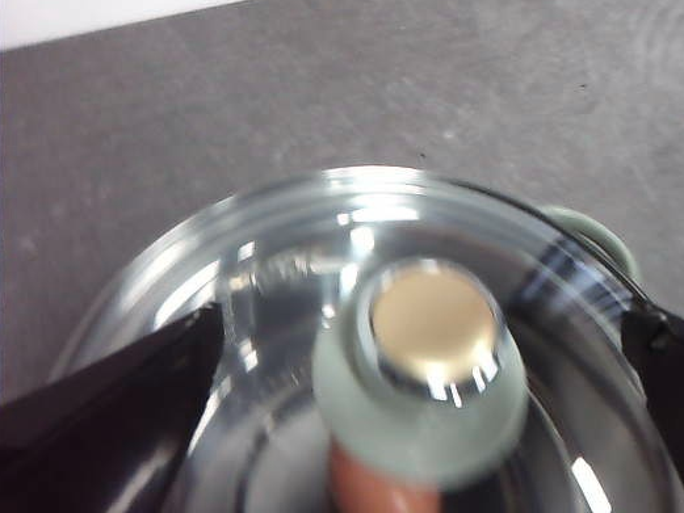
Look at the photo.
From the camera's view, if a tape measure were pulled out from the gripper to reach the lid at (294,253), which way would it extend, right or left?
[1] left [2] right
[1] left
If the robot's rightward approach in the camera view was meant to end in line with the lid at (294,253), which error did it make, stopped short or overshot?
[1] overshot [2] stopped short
[1] overshot
